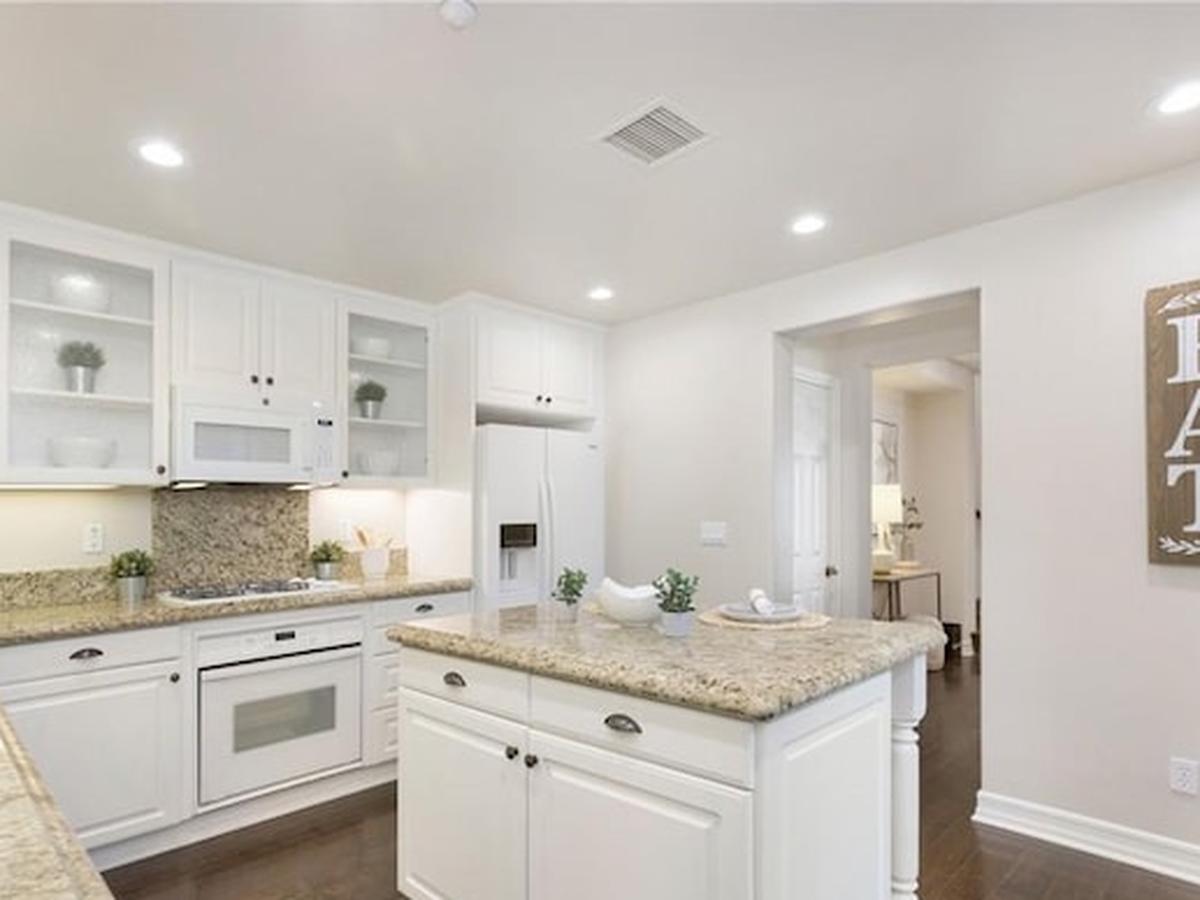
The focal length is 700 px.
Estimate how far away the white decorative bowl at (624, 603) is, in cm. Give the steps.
Edges: (596, 596), (659, 607)
True size ~ 18.9 cm
Size in the image = sqrt((659 - 596)**2 + (607 - 596)**2) = 64 px
Distance from the camera = focal length * true size / size in the image = 700 * 18.9 / 64 = 206.7 cm
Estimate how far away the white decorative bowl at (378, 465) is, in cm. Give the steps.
Edges: (353, 464), (398, 465)
True size ~ 24.7 cm
Size in the image = sqrt((398 - 353)**2 + (465 - 464)**2) = 45 px
Distance from the camera = focal length * true size / size in the image = 700 * 24.7 / 45 = 384.2 cm
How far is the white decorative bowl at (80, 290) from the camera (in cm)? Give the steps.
Edges: (51, 287), (110, 296)
True size ~ 24.9 cm
Size in the image = sqrt((110 - 51)**2 + (296 - 287)**2) = 60 px
Distance from the camera = focal length * true size / size in the image = 700 * 24.9 / 60 = 290.5 cm
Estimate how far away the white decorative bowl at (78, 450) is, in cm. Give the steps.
Edges: (48, 452), (116, 452)
True size ~ 27.2 cm
Size in the image = 116 - 48 = 68 px
Distance from the camera = focal length * true size / size in the image = 700 * 27.2 / 68 = 280.0 cm
